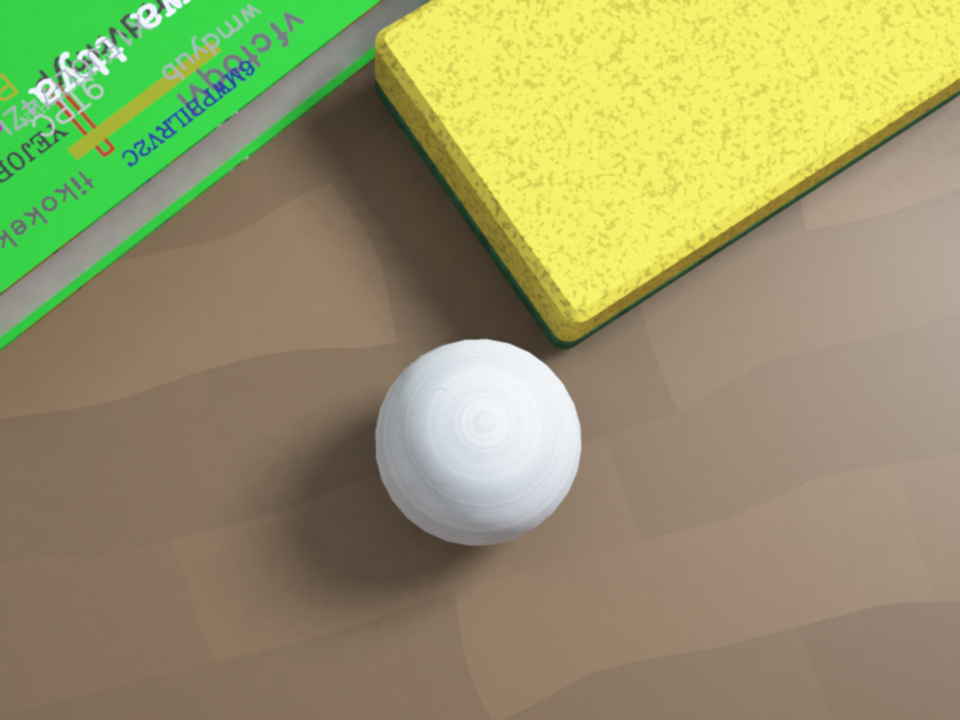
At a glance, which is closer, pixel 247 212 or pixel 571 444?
pixel 571 444

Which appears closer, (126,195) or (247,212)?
(126,195)

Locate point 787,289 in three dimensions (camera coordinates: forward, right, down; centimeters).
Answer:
(32.4, 6.6, -1.5)

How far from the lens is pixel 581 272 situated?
0.295m

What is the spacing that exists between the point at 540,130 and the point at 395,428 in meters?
0.069

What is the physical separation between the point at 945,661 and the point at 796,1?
0.457 ft

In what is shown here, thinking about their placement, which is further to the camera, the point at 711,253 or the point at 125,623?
the point at 711,253

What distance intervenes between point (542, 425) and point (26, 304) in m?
0.110

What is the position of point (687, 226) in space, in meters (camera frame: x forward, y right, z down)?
(0.299, 0.041, -0.027)

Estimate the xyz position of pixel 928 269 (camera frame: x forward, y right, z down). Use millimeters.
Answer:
(327, 98, -20)

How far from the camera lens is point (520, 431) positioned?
273mm

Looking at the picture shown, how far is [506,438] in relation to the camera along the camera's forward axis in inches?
10.70

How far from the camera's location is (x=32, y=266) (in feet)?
0.943

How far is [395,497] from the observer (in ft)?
0.932

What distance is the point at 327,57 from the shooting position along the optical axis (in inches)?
12.41

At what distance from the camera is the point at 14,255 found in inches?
11.33

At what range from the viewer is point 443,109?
301 millimetres

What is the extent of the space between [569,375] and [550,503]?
0.138 feet

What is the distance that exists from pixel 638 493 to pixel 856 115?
8.9cm

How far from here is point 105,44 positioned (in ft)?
0.981

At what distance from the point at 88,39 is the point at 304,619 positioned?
12.3cm
